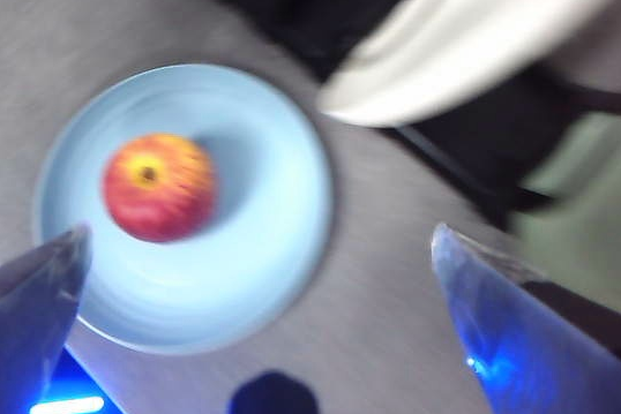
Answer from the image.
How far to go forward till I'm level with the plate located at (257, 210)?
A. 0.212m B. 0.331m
A

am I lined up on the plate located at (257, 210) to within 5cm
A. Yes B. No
B

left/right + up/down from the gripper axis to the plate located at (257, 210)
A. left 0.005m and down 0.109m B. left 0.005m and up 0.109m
A

